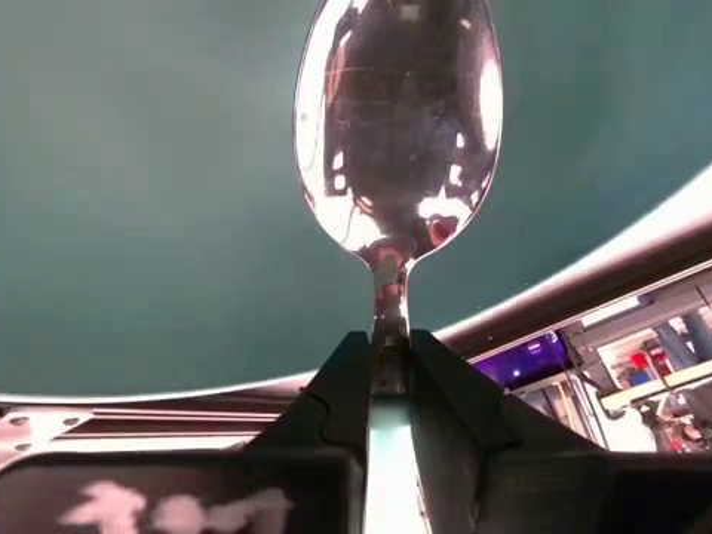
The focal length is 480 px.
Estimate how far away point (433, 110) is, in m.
0.093
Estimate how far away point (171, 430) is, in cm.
36.2
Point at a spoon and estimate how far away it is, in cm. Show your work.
Location: (399, 89)
Opposite edges: (304, 197), (484, 197)
Apparent size = 484 - 304 = 180 px
Physical size ~ 3.6 cm
Depth = focal length * physical size / apparent size = 480 * 3.6 / 180 = 9.6 cm
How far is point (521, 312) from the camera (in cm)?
43.7
